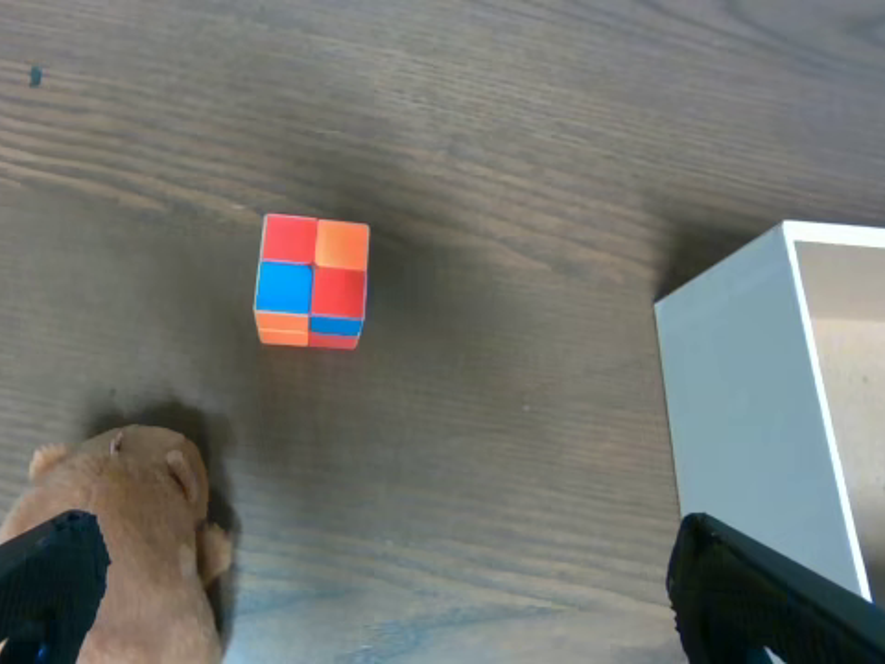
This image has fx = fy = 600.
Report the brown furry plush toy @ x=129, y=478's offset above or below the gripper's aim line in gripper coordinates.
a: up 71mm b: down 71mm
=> b: down 71mm
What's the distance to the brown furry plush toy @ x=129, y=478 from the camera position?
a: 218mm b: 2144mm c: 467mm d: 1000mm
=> a: 218mm
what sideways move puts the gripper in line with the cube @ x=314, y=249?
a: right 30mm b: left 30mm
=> b: left 30mm
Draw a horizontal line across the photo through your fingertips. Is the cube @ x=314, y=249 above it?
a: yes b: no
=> a: yes
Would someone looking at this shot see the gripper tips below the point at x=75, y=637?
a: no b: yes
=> a: no
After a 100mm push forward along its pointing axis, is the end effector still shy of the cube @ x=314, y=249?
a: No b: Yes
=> b: Yes
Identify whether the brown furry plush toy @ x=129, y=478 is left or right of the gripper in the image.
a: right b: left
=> b: left
